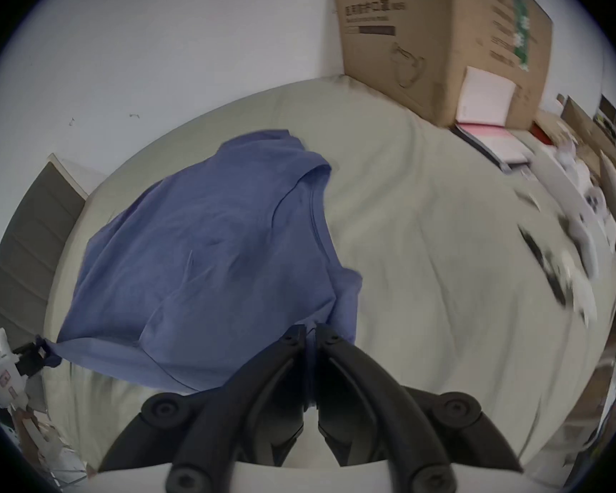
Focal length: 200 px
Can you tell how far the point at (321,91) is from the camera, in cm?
I'd estimate 52.4 centimetres.
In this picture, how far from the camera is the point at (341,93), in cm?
49.3 centimetres.
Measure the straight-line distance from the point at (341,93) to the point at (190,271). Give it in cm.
My estimate is 61.4 centimetres.
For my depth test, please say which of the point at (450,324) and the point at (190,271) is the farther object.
The point at (190,271) is deeper.
